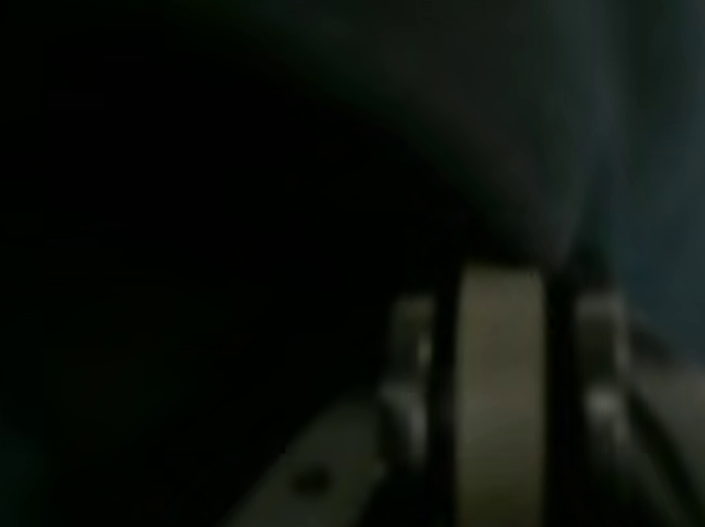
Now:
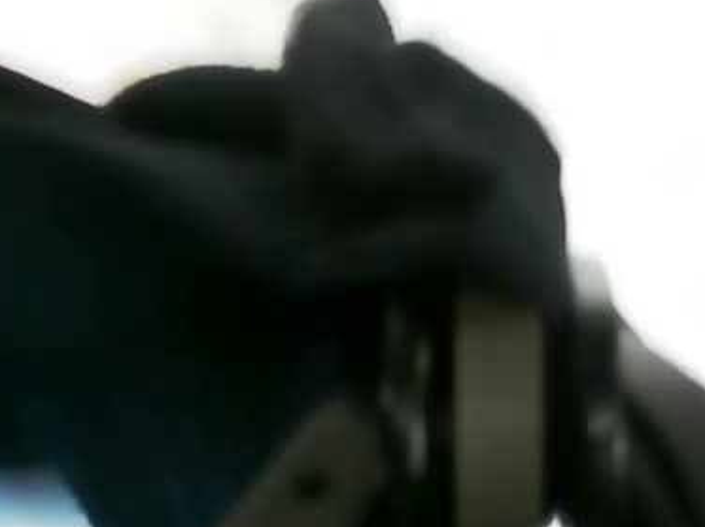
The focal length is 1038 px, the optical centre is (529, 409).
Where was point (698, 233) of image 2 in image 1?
out of view
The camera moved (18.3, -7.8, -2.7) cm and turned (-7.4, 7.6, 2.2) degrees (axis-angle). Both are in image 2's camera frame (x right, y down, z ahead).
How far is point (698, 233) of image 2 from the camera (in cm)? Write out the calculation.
In image 1: out of view, so can't triangulate
Depth ≈ 38.2 cm
